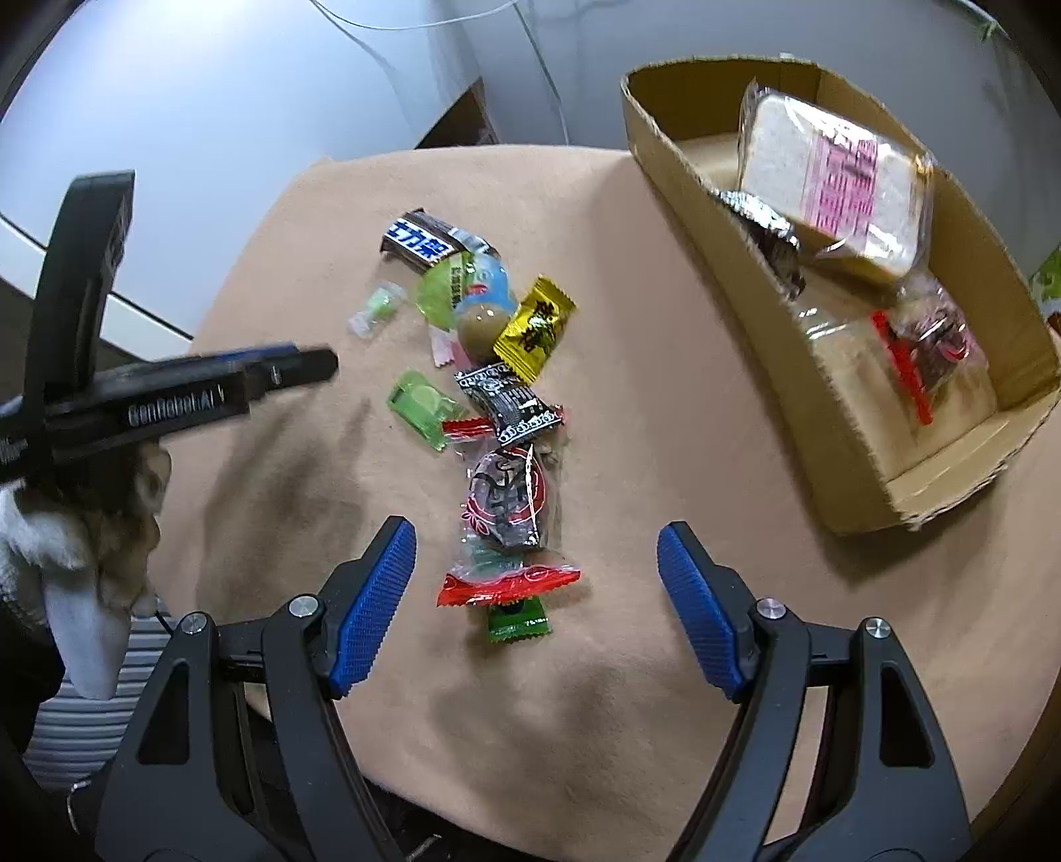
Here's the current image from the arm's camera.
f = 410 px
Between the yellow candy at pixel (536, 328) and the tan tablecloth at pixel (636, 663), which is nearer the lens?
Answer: the tan tablecloth
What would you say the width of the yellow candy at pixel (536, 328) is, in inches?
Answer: approx. 1.0 in
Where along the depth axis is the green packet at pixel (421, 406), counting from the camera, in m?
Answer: approx. 0.204 m
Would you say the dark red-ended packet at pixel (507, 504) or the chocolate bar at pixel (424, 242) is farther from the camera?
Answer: the chocolate bar
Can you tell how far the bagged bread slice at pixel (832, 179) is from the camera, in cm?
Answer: approx. 13.6 cm
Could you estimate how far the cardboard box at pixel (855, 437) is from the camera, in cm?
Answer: approx. 9.2 cm
